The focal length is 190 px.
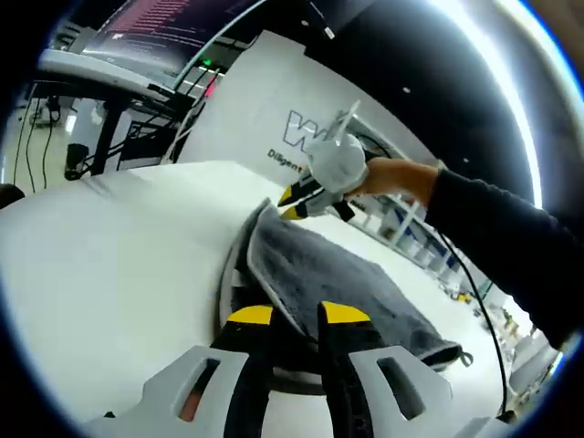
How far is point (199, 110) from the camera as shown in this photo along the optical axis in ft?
6.44

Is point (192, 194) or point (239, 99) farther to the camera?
point (239, 99)

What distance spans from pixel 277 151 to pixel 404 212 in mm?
2320

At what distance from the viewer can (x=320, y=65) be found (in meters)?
2.23

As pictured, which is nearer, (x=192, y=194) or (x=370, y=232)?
(x=192, y=194)

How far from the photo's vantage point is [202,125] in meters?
2.12

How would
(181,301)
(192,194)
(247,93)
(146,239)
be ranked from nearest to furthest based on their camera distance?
(181,301)
(146,239)
(192,194)
(247,93)

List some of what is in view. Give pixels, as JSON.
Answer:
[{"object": "dark grey towel", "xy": [319, 274]}, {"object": "white table", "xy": [109, 264]}, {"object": "monitor", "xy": [155, 32]}]

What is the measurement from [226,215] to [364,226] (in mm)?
2553

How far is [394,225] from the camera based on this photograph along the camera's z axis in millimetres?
3153

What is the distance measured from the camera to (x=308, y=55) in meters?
2.16

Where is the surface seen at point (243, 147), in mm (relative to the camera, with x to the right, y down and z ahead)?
(-702, -956, 2411)

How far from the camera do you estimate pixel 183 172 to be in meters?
0.36

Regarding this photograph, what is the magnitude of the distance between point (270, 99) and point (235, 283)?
105.92 inches

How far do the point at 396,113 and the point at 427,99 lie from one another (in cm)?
73.9

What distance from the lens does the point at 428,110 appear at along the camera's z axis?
203.7 centimetres

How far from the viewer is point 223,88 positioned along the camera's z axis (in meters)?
2.00

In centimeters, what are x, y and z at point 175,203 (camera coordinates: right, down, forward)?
(-16.4, -2.2, 22.8)
